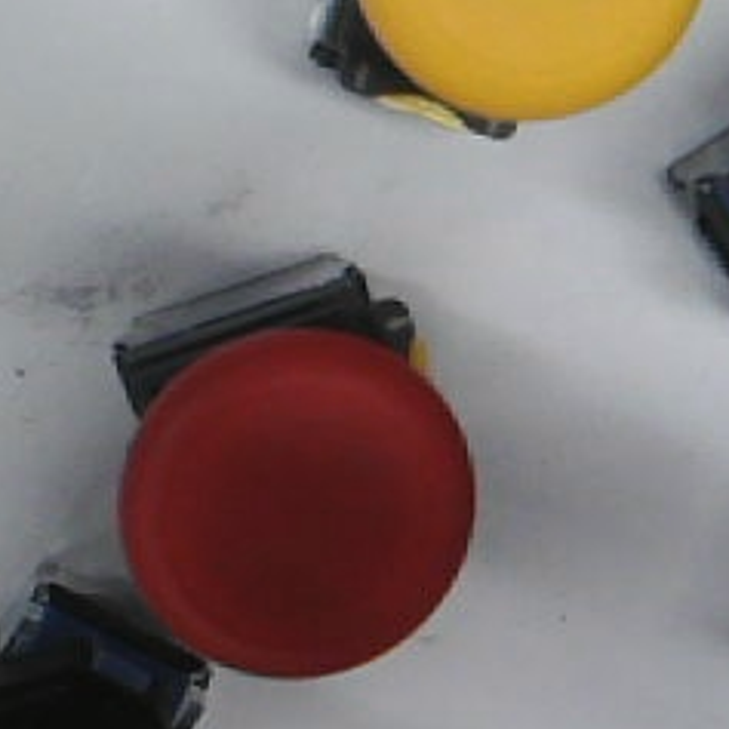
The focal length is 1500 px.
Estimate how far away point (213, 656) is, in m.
0.163
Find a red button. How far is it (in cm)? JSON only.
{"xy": [299, 475], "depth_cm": 15.9}
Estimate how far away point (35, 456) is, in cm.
23.1
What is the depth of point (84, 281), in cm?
22.8
